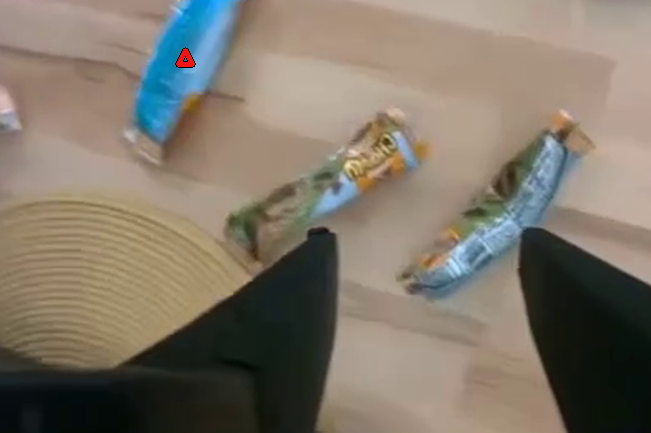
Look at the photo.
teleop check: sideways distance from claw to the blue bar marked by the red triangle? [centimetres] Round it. 13 cm left
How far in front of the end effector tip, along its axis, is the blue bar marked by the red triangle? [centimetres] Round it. About 22 cm
